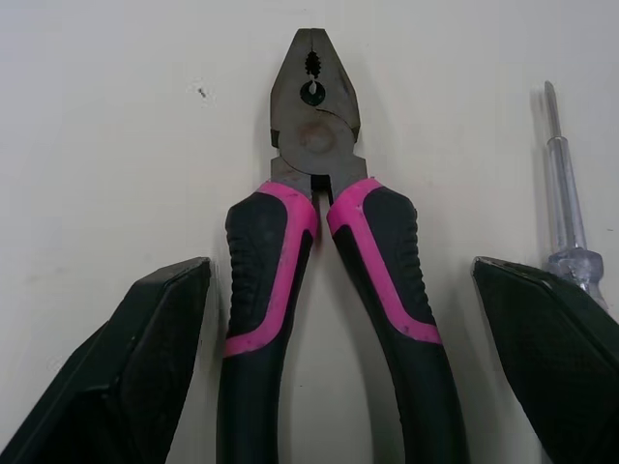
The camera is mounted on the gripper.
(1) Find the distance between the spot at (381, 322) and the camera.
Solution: 84 mm
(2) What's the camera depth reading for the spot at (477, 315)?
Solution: 102 mm
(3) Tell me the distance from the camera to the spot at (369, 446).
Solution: 91 mm
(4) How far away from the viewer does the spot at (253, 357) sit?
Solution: 79 mm
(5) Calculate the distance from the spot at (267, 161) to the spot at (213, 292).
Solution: 44 mm
